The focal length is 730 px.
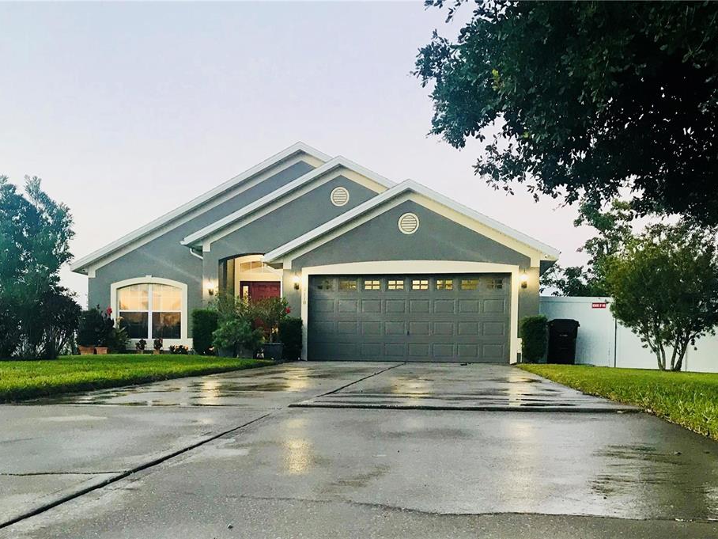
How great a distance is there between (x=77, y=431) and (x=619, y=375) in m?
10.9

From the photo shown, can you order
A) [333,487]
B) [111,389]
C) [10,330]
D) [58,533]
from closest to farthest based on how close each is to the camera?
[58,533] → [333,487] → [111,389] → [10,330]

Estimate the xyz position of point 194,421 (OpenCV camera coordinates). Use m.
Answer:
(-1.73, 1.60, 7.63)

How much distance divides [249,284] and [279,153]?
4.74m

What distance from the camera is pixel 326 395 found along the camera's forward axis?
10301 mm

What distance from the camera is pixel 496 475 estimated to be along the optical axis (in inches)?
201

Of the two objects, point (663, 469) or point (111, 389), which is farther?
point (111, 389)

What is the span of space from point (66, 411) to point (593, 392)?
24.3 feet

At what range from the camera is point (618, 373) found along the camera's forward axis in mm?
15063

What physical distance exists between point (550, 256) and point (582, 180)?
869 cm

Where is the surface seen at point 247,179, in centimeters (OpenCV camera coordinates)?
(-396, -319, 2564)

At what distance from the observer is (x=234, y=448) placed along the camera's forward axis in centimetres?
609

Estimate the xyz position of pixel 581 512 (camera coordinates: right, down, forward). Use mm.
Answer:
(1268, 1382, 4144)

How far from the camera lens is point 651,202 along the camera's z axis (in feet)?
42.0

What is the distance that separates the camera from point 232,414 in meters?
8.21

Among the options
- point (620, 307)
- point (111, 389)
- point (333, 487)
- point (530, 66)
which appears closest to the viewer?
point (333, 487)

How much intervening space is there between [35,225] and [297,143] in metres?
18.0

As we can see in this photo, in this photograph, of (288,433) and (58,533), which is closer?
(58,533)

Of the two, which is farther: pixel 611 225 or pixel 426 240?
pixel 611 225

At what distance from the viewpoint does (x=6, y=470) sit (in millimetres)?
5158

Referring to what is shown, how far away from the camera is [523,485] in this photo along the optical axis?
4795mm

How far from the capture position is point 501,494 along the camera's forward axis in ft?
15.0

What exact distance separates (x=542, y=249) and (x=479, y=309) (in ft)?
7.85
